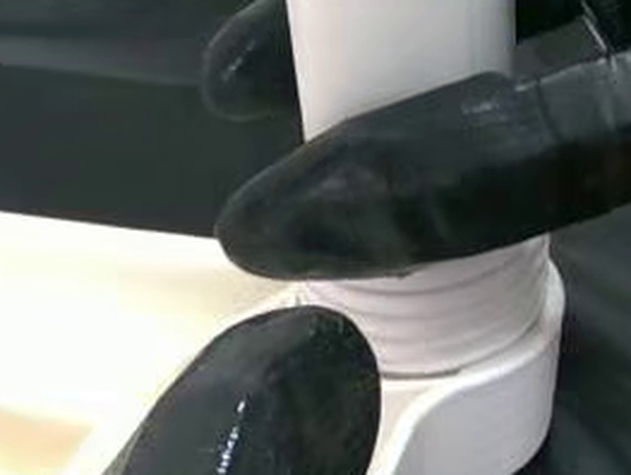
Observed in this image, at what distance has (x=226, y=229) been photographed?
0.160 metres

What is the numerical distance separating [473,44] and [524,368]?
69 mm

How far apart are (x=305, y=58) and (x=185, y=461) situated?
4.35 inches

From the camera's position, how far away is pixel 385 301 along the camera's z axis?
18.4 cm

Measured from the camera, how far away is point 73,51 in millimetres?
381

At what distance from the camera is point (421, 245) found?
0.473 ft

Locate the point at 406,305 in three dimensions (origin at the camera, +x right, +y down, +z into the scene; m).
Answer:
(0.017, 0.013, 0.183)

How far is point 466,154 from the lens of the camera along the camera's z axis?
0.454 feet

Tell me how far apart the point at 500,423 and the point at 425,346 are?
2.4 centimetres

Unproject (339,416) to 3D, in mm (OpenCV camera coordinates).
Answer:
(2, 17, 91)

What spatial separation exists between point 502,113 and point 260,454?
82 mm

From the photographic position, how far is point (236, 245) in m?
0.159

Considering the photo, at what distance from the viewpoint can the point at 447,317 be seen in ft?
0.605

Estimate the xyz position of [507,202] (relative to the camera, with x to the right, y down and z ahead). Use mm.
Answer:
(28, -5, 139)

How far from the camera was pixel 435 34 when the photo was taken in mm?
156

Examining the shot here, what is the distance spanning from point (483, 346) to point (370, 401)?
9.3 cm

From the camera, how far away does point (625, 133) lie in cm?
13.6
